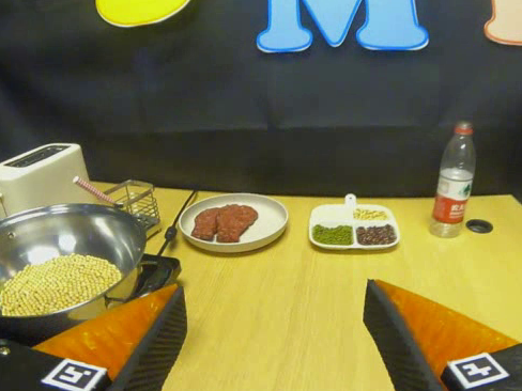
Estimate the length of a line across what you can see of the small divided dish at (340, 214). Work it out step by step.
Real size ≈ 16.7 cm
Edges: (309, 221), (396, 221)
Size in pixels = 396 - 309 = 87 px
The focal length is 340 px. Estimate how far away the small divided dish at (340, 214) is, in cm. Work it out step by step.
Depth = focal length · real size / size in pixels = 340 · 16.7 / 87 = 65.3 cm
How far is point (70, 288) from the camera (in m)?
0.327
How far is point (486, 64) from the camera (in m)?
0.604
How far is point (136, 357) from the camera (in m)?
0.084
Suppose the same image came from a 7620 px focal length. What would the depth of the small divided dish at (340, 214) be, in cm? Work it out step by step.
Depth = focal length · real size / size in pixels = 7620 · 16.7 / 87 = 1462.7 cm
